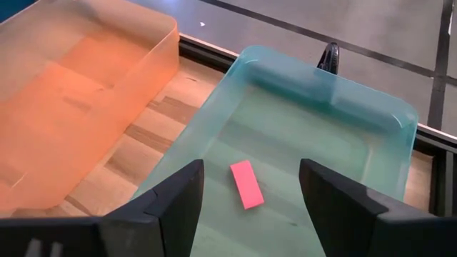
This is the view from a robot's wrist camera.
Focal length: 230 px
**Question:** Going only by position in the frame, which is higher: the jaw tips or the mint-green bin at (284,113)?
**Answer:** The mint-green bin at (284,113).

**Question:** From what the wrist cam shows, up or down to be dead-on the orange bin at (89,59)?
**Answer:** Up.

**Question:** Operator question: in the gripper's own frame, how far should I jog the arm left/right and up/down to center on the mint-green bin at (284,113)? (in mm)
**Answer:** Right: 55 mm, down: 30 mm.

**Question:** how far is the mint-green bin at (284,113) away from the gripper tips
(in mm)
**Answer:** 196 mm.

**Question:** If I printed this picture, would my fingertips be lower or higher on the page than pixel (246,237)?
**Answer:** Higher.

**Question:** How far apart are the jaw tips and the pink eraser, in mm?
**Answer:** 136 mm.

